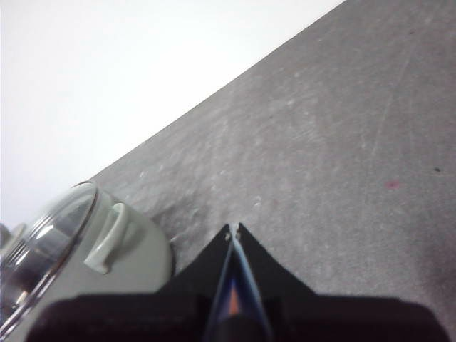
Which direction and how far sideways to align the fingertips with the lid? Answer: 27.2 cm to the left, more or less.
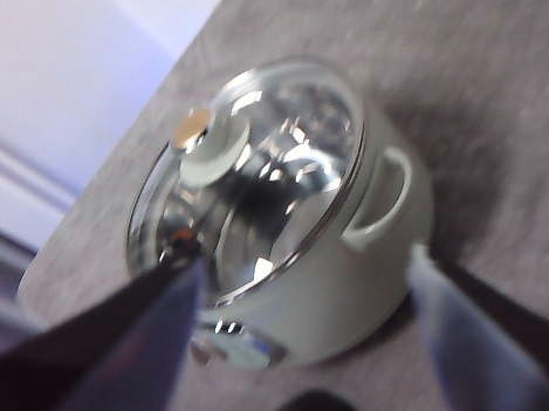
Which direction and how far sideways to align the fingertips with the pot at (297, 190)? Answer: 1.0 cm to the left, more or less.
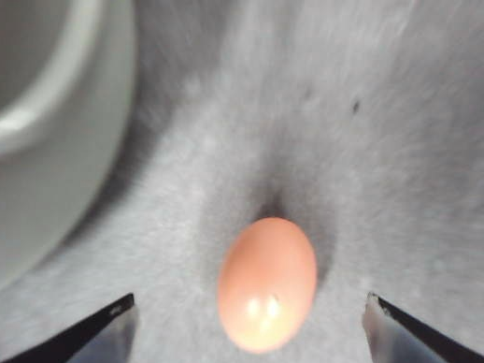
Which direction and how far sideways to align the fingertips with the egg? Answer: 0.7 cm to the right, more or less.
